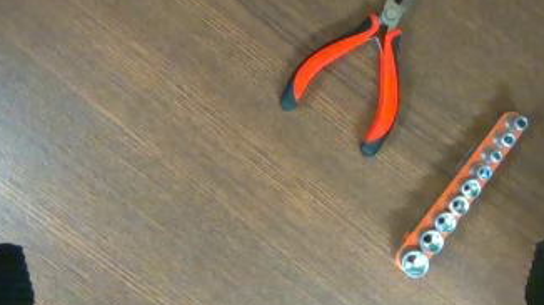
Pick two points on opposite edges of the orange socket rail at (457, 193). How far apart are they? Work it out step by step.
Actual size ≈ 11.8 cm
Edges: (404, 271), (514, 113)
Size in pixels = √((514 - 404)² + (271 - 113)²) = 193 px
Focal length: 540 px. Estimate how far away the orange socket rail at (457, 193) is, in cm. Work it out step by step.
Depth = focal length × actual size / size in pixels = 540 × 11.8 / 193 = 33.0 cm
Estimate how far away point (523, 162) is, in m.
0.347
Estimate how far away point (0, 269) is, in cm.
8.6
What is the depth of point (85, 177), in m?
0.339
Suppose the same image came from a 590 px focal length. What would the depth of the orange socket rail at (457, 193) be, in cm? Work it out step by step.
Depth = focal length × actual size / size in pixels = 590 × 11.8 / 193 = 36.1 cm
